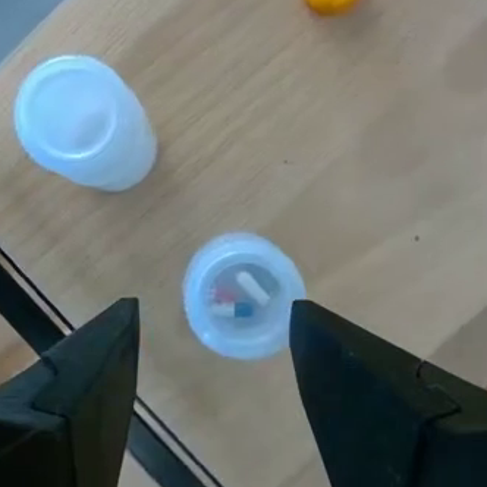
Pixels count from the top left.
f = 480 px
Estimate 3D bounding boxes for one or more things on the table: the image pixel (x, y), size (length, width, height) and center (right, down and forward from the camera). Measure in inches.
clear plastic cup: [75, 116], [1.2, 1.2, 2.5], [-1.8, -1.3, 5.8] in

